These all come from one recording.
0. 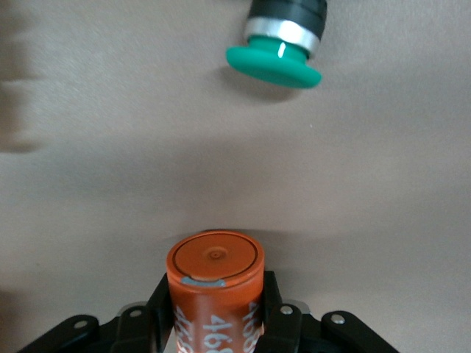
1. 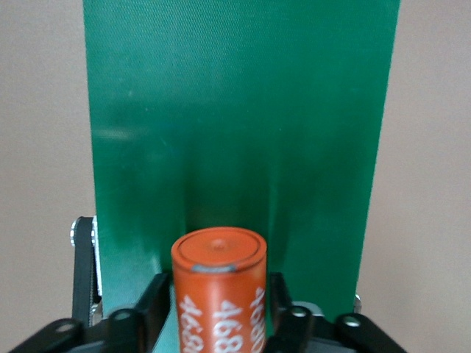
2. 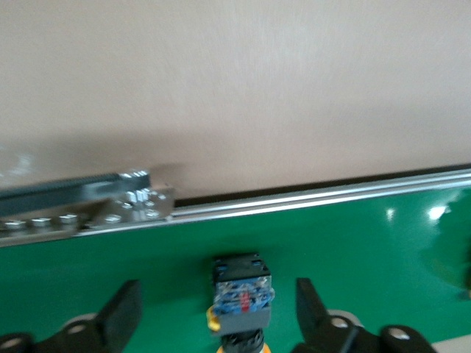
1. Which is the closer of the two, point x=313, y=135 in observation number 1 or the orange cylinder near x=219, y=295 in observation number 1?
orange cylinder near x=219, y=295 in observation number 1
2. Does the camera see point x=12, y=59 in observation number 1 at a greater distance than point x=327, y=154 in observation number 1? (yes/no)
Yes.
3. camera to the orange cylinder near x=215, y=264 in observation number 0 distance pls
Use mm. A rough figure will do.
126
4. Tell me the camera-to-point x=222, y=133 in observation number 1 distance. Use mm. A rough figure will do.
144
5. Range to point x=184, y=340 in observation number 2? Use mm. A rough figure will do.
204
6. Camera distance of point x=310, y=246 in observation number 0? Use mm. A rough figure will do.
156
